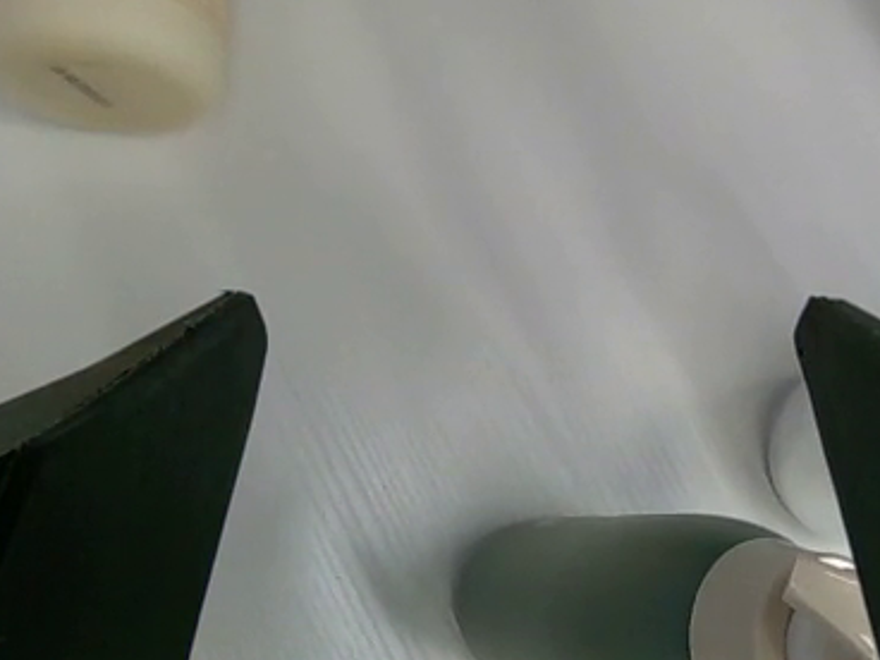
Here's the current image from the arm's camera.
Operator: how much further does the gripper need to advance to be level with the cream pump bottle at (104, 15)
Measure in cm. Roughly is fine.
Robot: 15 centimeters
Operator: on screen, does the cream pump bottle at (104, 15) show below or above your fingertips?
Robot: above
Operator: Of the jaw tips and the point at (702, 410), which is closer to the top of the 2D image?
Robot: the jaw tips
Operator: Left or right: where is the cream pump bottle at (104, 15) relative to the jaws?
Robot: left
